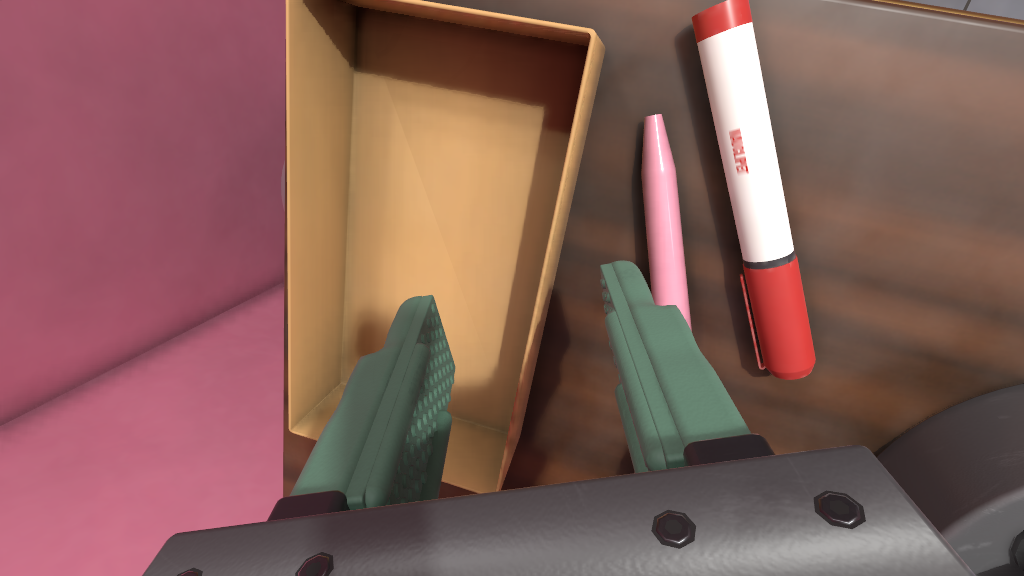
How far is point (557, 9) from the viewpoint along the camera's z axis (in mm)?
179

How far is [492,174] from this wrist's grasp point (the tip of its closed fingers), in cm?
7.7

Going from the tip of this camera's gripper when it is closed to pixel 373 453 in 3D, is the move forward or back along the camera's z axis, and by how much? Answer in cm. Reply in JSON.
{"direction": "back", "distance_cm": 6.1}

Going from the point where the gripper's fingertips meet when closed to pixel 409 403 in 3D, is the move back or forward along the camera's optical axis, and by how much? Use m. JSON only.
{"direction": "back", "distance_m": 0.047}

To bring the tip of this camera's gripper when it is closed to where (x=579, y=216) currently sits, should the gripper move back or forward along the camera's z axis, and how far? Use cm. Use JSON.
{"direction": "forward", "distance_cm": 5.0}

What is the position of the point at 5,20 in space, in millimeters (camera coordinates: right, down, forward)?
(-436, -230, 427)

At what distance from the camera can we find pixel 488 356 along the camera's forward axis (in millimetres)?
235

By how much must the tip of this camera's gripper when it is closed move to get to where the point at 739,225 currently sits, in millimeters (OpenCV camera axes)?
(78, -32, 26)

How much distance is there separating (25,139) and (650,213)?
0.589 meters

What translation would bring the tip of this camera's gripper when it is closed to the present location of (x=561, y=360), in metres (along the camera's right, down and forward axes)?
(0.019, 0.024, 0.075)

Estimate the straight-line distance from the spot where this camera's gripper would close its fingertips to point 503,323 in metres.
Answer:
0.075

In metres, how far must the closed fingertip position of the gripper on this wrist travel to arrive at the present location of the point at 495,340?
0.080

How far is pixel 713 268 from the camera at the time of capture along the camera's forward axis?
0.198m

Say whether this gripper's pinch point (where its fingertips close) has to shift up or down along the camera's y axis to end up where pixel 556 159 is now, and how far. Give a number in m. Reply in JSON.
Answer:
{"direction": "up", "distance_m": 0.060}

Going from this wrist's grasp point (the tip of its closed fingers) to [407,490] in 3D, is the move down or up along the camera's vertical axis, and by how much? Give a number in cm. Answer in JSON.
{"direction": "down", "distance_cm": 3.3}

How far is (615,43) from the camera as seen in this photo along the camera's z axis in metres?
0.179

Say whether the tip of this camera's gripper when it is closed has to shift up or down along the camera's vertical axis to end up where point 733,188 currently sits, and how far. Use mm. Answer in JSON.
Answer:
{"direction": "up", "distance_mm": 44}

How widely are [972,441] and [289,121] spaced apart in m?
0.267

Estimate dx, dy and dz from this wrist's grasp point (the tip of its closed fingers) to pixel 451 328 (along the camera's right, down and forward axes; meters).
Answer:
(-0.032, 0.010, 0.082)

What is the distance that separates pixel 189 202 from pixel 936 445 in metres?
0.778
